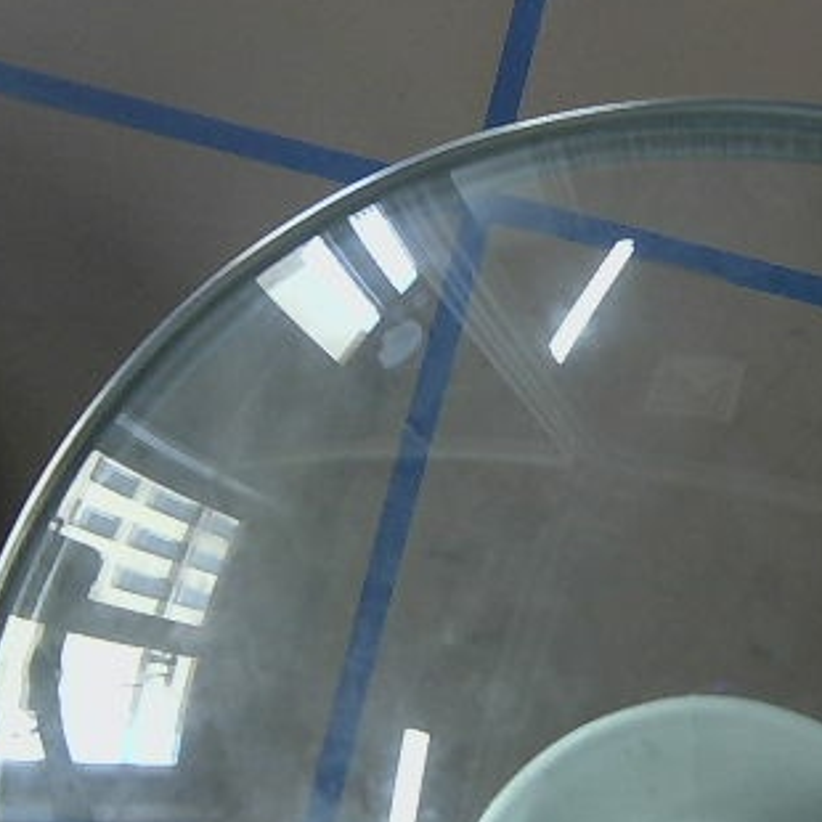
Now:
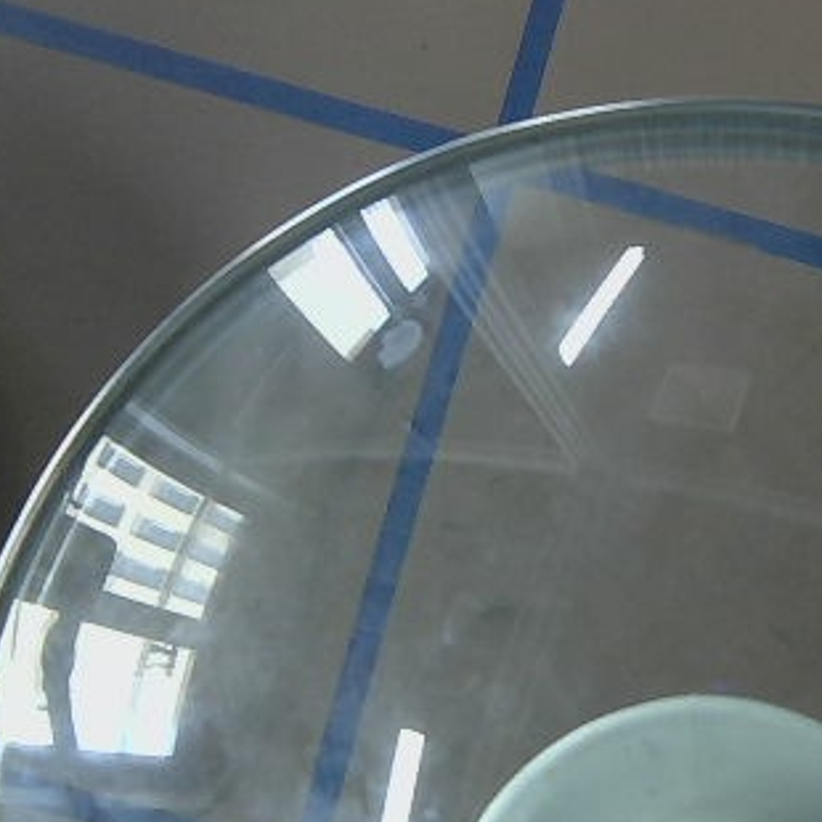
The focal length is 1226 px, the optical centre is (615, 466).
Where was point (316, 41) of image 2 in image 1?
[297, 91]
